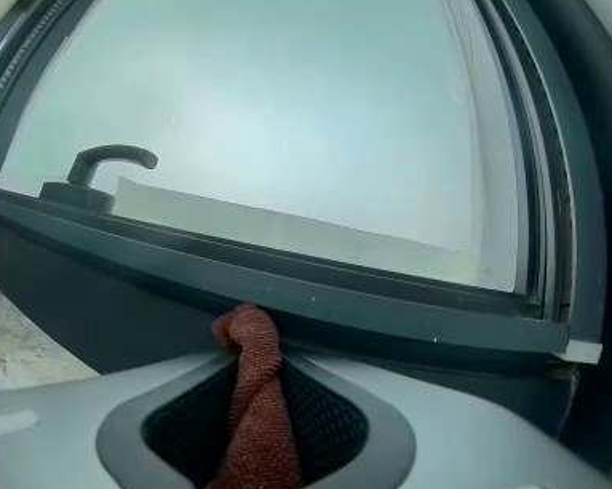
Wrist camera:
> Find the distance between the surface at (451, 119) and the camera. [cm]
19.8 cm
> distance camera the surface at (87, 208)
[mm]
159 mm
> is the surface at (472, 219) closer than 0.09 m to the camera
no
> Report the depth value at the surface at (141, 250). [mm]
106 mm
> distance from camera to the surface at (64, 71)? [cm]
26.2 cm
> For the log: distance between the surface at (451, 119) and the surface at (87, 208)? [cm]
34.2 cm
